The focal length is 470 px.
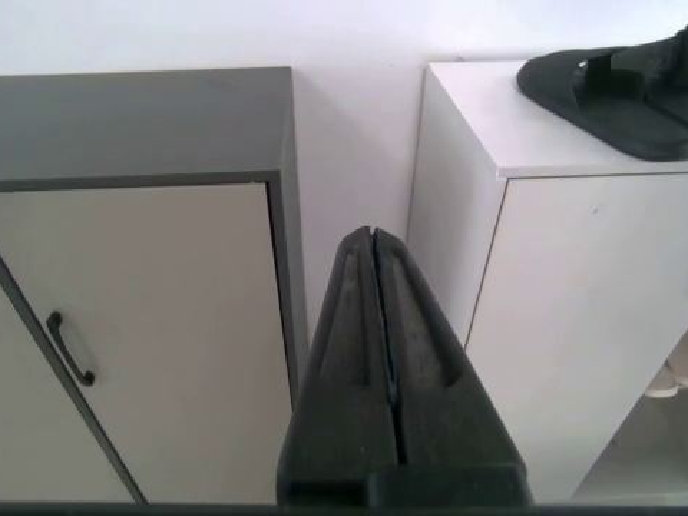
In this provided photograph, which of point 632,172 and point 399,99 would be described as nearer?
point 632,172

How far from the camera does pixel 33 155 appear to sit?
0.384m

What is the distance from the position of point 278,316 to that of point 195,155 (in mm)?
170

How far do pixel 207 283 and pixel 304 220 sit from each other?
0.301 metres

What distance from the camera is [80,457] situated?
59.8 cm

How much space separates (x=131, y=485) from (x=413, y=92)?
663mm

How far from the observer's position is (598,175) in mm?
380

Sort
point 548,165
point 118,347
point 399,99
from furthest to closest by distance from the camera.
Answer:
point 399,99 → point 118,347 → point 548,165

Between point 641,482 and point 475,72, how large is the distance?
72.3 centimetres

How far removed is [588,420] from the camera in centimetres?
61.1

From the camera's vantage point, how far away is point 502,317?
476 millimetres

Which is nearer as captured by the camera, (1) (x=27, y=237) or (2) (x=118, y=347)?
(1) (x=27, y=237)

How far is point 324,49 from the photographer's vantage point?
0.557 meters

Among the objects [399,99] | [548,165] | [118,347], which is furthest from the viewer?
[399,99]

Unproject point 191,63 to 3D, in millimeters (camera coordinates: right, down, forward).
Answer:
(-181, -229, 549)

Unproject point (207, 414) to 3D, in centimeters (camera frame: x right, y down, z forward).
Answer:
(-16.5, 18.8, 55.3)

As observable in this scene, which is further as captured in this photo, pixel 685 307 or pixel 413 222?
pixel 413 222

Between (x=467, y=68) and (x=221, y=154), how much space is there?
32.5 centimetres

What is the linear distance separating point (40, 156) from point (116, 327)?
0.171 meters

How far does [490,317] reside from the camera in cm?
47.5

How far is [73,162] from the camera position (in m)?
0.375

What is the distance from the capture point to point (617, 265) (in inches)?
17.46

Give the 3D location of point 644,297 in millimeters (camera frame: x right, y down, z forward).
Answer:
(301, 40, 473)
